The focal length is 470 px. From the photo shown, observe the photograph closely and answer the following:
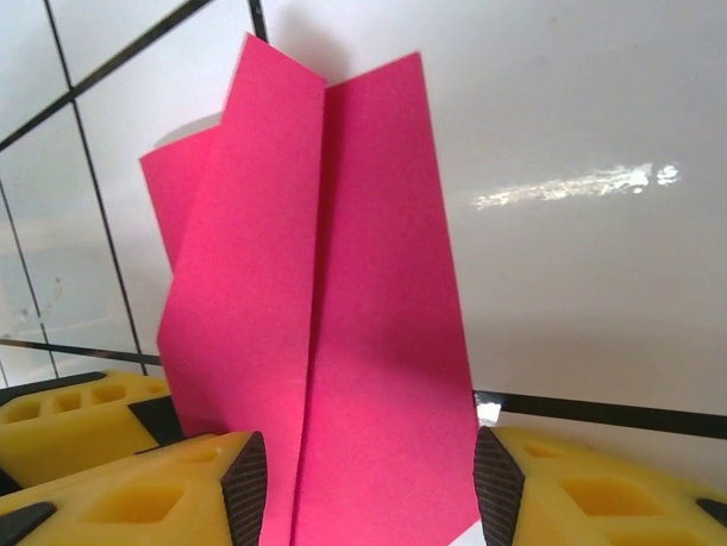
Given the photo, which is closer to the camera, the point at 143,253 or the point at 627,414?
the point at 627,414

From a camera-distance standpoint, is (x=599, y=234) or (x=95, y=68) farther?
(x=95, y=68)

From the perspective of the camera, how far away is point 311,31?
0.100 m

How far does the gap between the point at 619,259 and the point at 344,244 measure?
0.055 m

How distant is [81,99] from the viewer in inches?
6.45

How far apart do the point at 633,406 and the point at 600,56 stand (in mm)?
56

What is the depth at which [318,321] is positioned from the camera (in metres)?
0.116

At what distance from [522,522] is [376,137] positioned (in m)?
0.073

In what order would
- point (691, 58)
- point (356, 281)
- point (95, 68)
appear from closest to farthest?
point (691, 58), point (356, 281), point (95, 68)

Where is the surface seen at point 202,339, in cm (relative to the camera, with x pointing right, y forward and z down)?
(-4.4, 12.7, 1.8)

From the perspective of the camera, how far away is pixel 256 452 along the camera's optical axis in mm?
91

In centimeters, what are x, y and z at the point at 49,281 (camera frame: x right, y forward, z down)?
(-15.0, 22.1, 0.4)

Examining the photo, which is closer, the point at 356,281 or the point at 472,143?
the point at 472,143

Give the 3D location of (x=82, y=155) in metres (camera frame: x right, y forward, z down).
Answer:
(-0.104, 0.173, -0.044)

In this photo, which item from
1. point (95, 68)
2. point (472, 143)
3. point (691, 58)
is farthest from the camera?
point (95, 68)

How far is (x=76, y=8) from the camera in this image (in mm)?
152

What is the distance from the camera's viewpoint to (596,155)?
0.073 metres

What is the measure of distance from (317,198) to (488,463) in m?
0.064

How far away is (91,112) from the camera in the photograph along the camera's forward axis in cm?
16.2

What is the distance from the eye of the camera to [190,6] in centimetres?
12.0

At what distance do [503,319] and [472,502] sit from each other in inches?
1.70

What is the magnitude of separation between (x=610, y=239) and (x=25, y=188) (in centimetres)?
24.1

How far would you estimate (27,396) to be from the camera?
14.7cm
